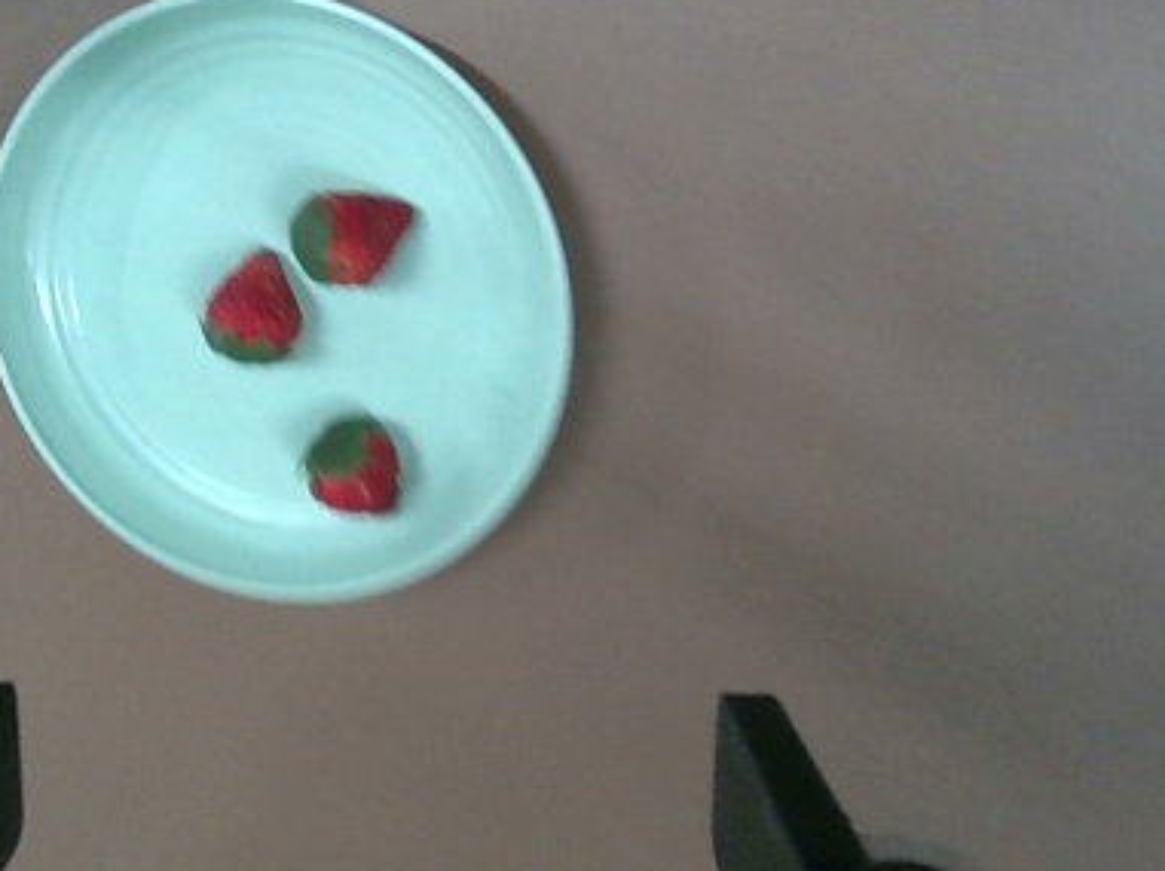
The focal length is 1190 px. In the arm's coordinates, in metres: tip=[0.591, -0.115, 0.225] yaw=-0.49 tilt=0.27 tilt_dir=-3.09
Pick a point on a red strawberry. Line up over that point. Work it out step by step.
Red strawberry: at (350, 236)
Where the gripper would land: (561, 373)
Gap right in the image ≈ -0.062 m
Gap up in the image ≈ 0.040 m
Image right, in the arm's axes = (cos(yaw), sin(yaw)) = (cos(-0.49), sin(-0.49)) = (0.882, -0.471)
Image up, in the arm's axes = (-sin(yaw), cos(yaw)) = (0.471, 0.882)
Move = gap right × image right + gap up × image up = -0.062 × (0.882, -0.471) + 0.040 × (0.471, 0.882) = (-0.036, 0.064) m
New position = tip + move = (0.591, -0.115) + (-0.036, 0.064) = (0.555, -0.051) m
Distance to move = √((-0.036)² + 0.064²) = 0.073 m
Lined up before moving (within 0.02 m)? 0.073 ≥ 0.02, so no
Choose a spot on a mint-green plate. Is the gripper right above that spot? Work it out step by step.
Mint-green plate: at (160, 160)
Where the gripper would land: (561, 373)
Gap right in the image ≈ -0.136 m
Gap up in the image ≈ 0.061 m
Image right, in the arm's axes = (cos(yaw), sin(yaw)) = (cos(-0.49), sin(-0.49)) = (0.882, -0.471)
Image up, in the arm's axes = (-sin(yaw), cos(yaw)) = (0.471, 0.882)
Move = gap right × image right + gap up × image up = -0.136 × (0.882, -0.471) + 0.061 × (0.471, 0.882) = (-0.091, 0.118) m
New position = tip + move = (0.591, -0.115) + (-0.091, 0.118) = (0.500, 0.003) m
Distance to move = √((-0.091)² + 0.118²) = 0.149 m
Lined up (within 0.02 m)? 0.149 ≥ 0.02, so no
